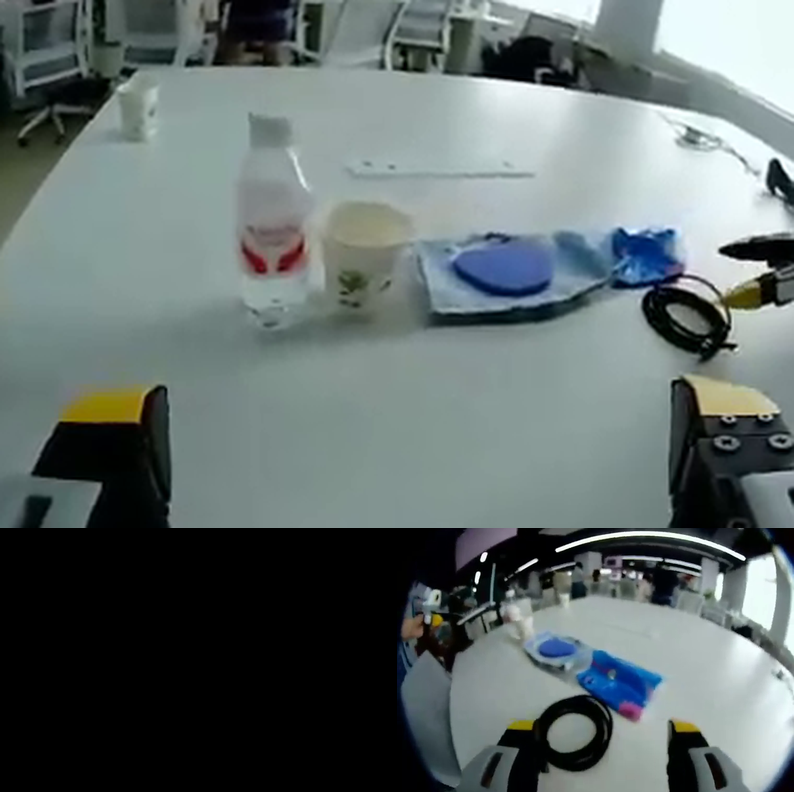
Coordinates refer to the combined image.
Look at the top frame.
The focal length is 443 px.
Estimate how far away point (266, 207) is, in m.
0.28
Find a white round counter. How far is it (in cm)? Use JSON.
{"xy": [385, 522], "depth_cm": 21.3}
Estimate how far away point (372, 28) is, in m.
2.24
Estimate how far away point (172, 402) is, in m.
0.26
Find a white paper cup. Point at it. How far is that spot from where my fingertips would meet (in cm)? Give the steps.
Where the fingertips would meet: at (397, 369), depth ≈ 12.4 cm
White paper cup: at (366, 253), depth ≈ 33.5 cm
Forward = object depth − fingertip depth = 33.5 − 12.4 = 21.1 cm
Right of the fingertips ≈ -2.7 cm
Down from the fingertips ≈ -0.9 cm
Total distance = √(forward² + right² + down²) = √(21.1² + (-2.7)² + (-0.9)²) = 21.3 cm
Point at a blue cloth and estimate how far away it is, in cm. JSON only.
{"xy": [640, 253], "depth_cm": 49.2}
